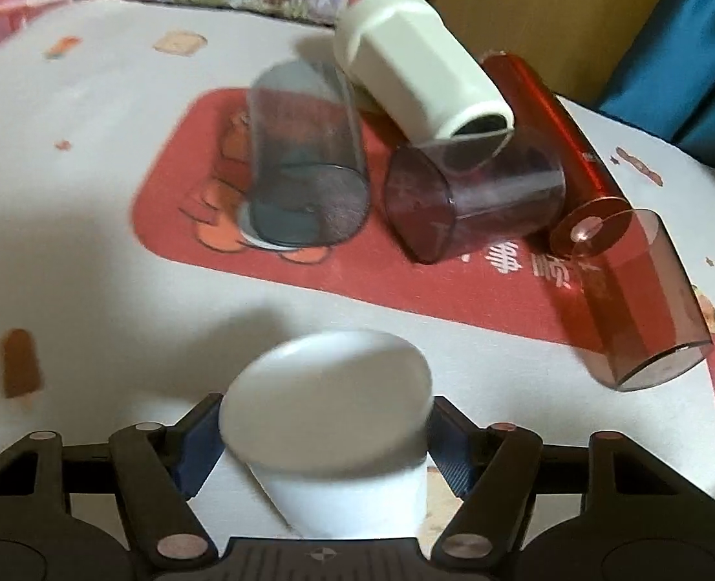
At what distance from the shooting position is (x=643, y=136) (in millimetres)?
465

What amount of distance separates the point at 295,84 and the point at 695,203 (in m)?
0.422

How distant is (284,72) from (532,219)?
161 mm

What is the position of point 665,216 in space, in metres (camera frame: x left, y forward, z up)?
(-0.283, 0.374, 0.067)

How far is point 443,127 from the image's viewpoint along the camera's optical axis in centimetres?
27.5

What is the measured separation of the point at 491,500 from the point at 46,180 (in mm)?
287

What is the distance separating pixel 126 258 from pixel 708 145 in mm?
630

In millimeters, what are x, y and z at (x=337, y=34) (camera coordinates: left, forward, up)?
(12, 324, 190)

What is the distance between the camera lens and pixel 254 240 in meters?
0.251

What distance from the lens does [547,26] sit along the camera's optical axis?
1.607ft

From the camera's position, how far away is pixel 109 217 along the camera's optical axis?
0.778 ft

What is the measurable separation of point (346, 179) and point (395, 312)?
0.071 metres

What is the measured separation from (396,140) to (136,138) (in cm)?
17.8

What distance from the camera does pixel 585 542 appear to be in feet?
0.190

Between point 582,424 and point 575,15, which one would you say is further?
point 575,15

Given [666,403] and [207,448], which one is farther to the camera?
[666,403]

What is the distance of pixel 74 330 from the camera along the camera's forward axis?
0.196 metres

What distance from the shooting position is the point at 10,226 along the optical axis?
0.713 feet

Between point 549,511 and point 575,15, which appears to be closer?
point 549,511

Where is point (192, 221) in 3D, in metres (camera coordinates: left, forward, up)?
(0.089, 0.249, 0.037)

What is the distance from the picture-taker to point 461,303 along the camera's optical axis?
0.258 m

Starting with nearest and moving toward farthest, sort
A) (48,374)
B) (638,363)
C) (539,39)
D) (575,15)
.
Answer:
(48,374), (638,363), (575,15), (539,39)

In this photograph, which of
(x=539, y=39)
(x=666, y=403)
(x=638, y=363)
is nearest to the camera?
(x=638, y=363)
